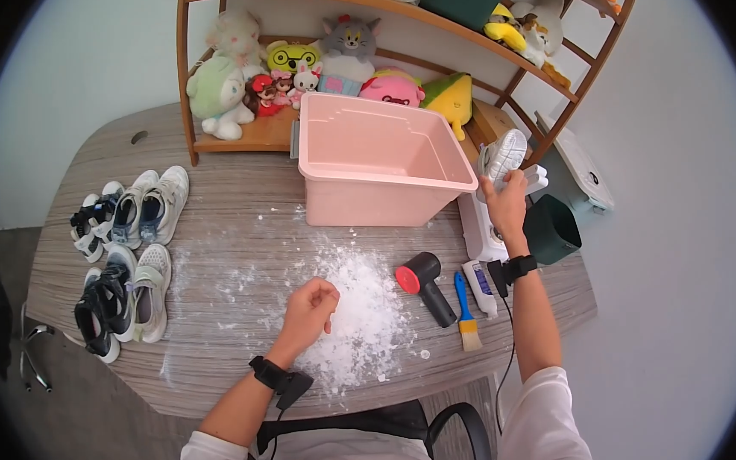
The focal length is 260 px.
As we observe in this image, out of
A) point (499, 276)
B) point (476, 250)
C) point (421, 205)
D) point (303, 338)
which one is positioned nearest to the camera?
point (303, 338)

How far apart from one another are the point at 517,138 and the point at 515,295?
0.295 metres

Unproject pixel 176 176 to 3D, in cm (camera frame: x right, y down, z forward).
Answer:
(-40.0, -11.5, 43.4)

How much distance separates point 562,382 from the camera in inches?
9.72

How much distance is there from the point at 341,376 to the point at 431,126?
54.5 cm

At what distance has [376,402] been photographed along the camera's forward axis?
38.0cm

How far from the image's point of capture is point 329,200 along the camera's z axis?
448 mm

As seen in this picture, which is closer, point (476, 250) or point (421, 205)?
point (421, 205)

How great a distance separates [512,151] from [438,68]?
453 mm

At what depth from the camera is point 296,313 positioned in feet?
1.174

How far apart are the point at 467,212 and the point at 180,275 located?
65.3cm

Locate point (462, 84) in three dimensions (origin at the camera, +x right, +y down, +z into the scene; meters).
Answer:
(0.287, -0.448, 0.678)

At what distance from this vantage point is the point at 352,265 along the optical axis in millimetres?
503

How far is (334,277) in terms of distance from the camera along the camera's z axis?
0.480 meters

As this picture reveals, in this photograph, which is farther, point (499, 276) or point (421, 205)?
point (421, 205)

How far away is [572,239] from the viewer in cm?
60.2

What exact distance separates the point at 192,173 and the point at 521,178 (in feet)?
2.322

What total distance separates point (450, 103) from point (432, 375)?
2.411ft

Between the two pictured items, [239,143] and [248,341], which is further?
[239,143]

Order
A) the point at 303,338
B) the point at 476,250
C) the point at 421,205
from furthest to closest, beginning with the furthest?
1. the point at 476,250
2. the point at 421,205
3. the point at 303,338

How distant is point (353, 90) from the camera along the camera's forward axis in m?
0.641

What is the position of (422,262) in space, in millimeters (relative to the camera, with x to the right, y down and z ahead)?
(101, 60, 481)

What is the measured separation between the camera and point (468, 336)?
0.479m
